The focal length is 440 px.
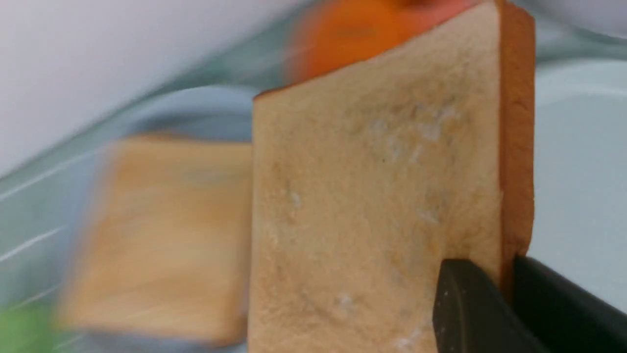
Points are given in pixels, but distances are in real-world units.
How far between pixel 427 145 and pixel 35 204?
318mm

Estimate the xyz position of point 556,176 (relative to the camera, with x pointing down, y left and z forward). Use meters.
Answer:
(-0.004, -0.151, 0.281)

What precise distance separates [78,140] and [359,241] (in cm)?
28.6

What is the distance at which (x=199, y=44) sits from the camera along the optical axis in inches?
12.88

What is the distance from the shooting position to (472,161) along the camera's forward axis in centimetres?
11.9

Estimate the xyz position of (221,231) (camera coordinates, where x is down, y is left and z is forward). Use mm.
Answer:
(30, 57, 267)

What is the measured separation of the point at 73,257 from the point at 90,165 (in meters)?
0.067

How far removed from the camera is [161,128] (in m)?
0.321

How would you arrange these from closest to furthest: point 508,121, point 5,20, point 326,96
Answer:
point 508,121
point 326,96
point 5,20

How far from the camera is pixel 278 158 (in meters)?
0.172

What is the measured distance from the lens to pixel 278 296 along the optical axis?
167 mm

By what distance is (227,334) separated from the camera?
25.3 cm

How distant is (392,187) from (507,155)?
3.9 centimetres

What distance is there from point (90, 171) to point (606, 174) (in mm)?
344

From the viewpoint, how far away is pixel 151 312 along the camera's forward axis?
0.866 ft

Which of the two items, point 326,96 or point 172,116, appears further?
point 172,116

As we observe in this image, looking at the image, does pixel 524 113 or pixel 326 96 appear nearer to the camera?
pixel 524 113

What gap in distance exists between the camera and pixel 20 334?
27.5 centimetres

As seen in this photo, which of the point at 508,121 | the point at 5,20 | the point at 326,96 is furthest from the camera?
the point at 5,20

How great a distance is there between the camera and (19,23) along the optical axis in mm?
250

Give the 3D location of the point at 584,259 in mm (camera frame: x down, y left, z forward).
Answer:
(46, -160, 265)

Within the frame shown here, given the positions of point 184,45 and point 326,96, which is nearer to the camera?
point 326,96

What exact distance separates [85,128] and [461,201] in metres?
0.321
